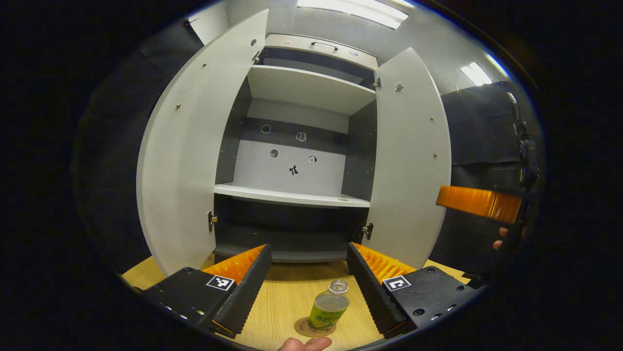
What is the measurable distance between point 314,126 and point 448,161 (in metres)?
0.570

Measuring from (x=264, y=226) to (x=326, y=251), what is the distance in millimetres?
295

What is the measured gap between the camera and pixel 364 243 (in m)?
0.447

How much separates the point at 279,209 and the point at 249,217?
13.5 centimetres

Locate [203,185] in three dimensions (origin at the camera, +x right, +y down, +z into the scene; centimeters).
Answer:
(-22.7, 1.5, 26.4)

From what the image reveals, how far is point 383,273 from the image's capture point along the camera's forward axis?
0.274ft

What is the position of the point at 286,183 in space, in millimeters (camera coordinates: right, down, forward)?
(-123, 25, 674)

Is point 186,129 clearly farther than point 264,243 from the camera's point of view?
No

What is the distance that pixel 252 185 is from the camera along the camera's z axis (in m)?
0.634

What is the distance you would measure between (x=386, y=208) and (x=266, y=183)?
48.0cm

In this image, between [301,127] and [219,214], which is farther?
[301,127]

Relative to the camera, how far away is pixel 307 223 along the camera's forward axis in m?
0.676

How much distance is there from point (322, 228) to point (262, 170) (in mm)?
403

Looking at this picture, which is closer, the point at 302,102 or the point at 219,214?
the point at 219,214

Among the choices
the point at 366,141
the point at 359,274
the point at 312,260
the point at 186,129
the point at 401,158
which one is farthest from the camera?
the point at 366,141

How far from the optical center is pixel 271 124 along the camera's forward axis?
626mm

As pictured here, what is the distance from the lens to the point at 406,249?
288 millimetres

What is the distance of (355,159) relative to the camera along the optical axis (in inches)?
24.67

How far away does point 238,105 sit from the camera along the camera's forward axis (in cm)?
42.4

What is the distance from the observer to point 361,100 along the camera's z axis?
537 mm

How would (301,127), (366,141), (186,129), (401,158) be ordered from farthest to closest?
(301,127), (366,141), (401,158), (186,129)

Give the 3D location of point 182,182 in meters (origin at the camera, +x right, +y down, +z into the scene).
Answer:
(-0.202, 0.007, 0.177)

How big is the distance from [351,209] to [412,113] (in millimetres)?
440
